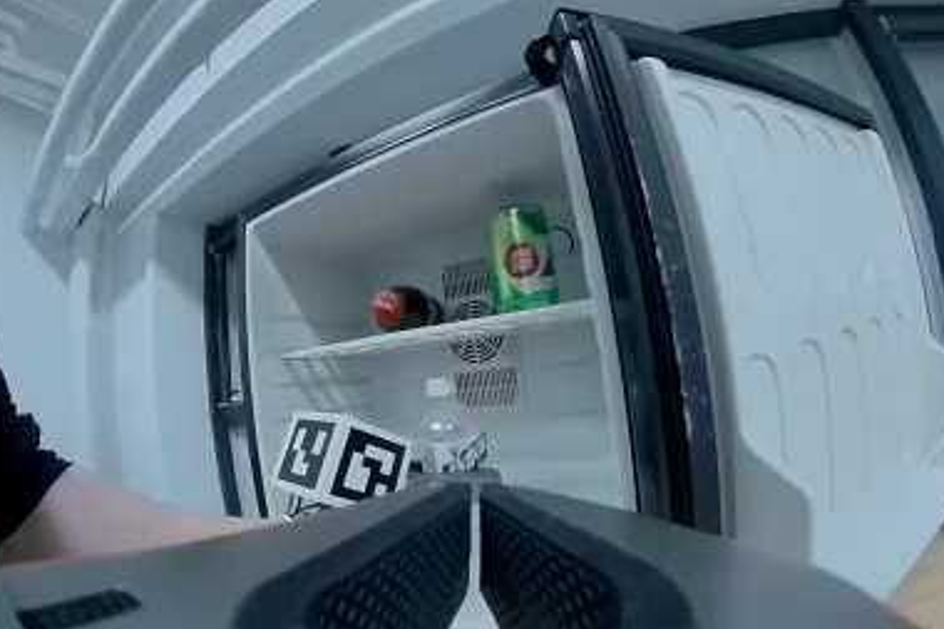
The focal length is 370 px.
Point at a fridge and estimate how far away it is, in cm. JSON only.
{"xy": [736, 369], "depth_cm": 16.7}
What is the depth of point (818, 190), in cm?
23.9
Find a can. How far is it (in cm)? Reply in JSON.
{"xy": [520, 234], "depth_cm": 34.7}
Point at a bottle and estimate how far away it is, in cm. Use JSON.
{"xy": [455, 443], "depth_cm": 34.7}
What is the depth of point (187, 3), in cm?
72.1
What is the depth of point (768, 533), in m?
0.143
